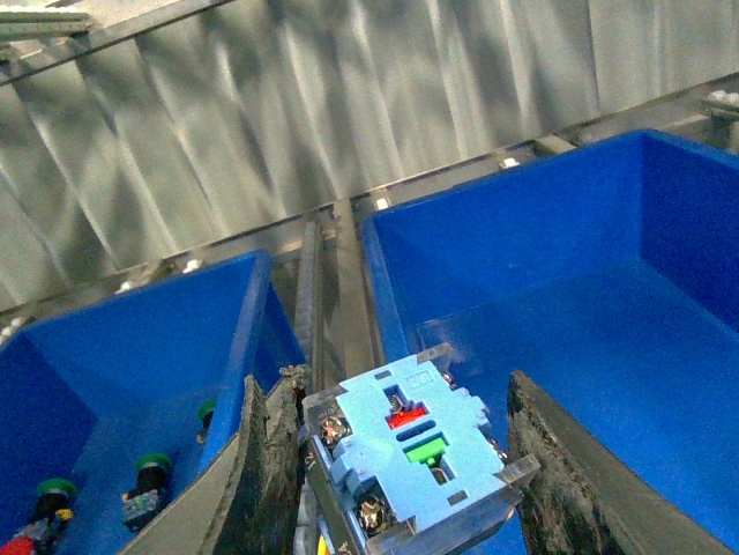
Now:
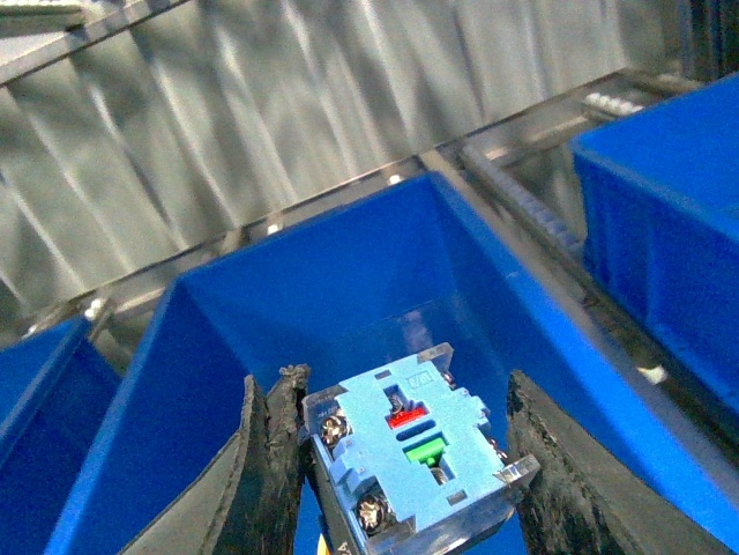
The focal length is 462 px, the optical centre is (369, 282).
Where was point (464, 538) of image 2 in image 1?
on the gripper
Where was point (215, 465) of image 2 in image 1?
on the gripper
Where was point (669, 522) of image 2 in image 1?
on the gripper
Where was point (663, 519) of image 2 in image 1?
on the gripper
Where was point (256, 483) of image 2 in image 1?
on the gripper
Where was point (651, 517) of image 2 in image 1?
on the gripper
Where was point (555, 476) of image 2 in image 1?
on the gripper
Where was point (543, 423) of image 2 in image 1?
on the gripper
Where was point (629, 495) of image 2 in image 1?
on the gripper
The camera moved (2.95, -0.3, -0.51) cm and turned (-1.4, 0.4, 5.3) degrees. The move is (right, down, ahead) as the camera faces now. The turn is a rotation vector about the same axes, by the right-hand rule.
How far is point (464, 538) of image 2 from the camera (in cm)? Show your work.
Match in image 1: it moves with the camera, so can't triangulate
Estimated depth ≈ 8.5 cm
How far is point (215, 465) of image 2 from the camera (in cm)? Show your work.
Match in image 1: it moves with the camera, so can't triangulate
Estimated depth ≈ 7.2 cm
